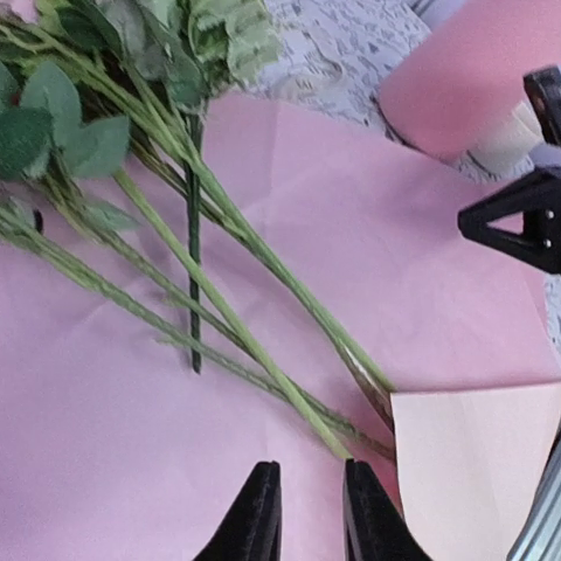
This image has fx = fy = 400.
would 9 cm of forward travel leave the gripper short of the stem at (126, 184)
yep
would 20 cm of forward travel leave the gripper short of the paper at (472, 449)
nope
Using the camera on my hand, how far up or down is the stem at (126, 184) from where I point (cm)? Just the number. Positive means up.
4.7
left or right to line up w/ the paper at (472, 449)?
right
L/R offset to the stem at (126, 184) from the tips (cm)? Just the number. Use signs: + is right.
-10.2
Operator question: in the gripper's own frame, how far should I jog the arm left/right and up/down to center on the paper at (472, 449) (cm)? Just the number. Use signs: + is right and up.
12.6, -15.6
